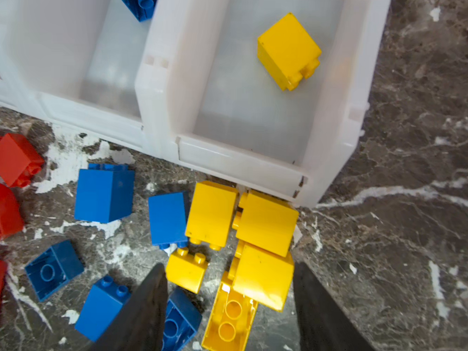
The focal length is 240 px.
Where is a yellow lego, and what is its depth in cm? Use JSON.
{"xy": [290, 51], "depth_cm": 17.7}
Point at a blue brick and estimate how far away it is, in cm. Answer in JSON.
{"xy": [108, 298], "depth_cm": 19.8}
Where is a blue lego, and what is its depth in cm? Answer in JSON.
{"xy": [105, 184], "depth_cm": 18.9}
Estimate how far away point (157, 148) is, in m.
0.177
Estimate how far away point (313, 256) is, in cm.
19.5
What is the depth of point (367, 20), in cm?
12.9
